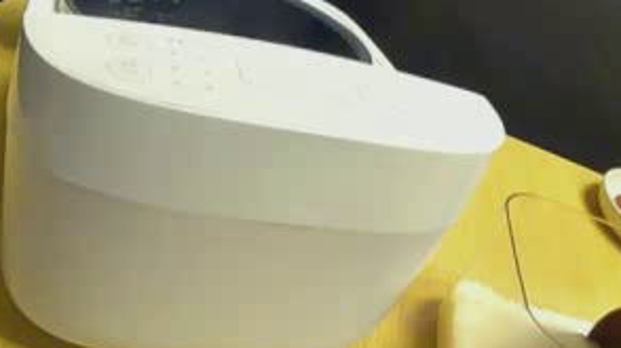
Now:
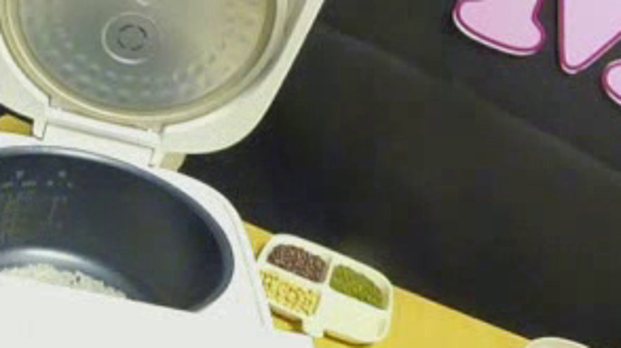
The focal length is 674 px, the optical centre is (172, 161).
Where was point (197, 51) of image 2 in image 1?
out of view
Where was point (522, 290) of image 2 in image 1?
[591, 123]
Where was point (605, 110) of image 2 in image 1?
out of view
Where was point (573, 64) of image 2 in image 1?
out of view
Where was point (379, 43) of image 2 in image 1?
out of view
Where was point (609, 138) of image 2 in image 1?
out of view
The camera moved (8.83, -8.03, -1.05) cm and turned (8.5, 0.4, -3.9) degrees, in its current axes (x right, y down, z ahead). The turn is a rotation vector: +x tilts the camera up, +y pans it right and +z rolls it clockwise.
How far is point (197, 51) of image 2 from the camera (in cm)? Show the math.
Match in image 1: out of view, so can't triangulate
Estimated depth ~ 49.9 cm
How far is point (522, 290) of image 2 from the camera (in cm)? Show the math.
Match in image 1: (591, 123)
Lens distortion: too large to triangulate
Estimated depth ~ 78.6 cm
